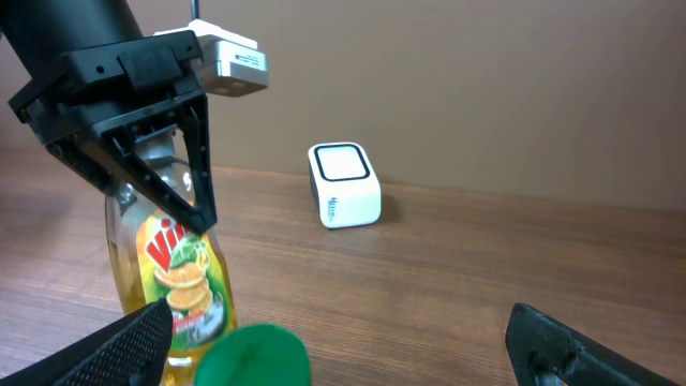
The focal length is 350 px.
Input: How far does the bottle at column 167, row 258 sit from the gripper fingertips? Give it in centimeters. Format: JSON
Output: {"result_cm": 13.5}
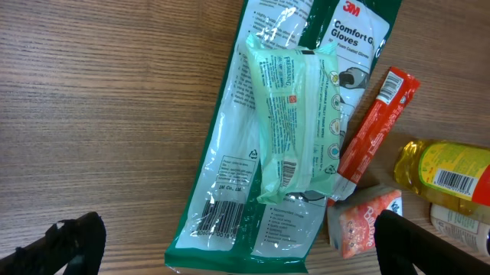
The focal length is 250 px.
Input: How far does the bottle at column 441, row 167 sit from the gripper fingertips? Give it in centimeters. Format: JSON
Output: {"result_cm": 22.8}
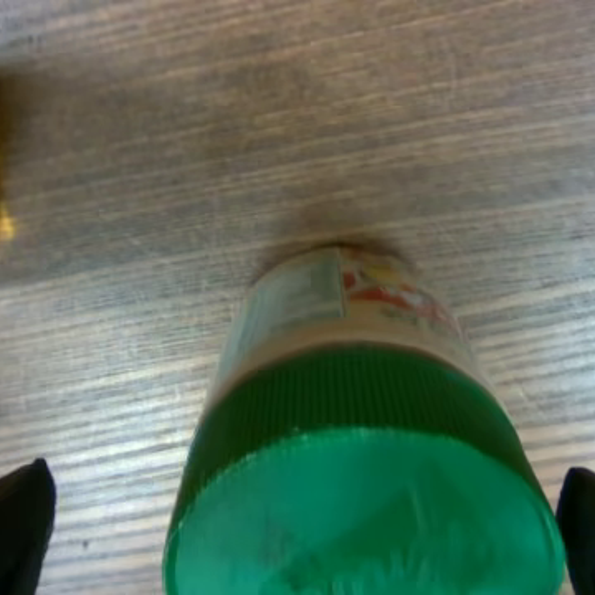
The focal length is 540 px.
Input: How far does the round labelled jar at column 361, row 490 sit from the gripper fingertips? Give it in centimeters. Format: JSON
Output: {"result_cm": 2.2}
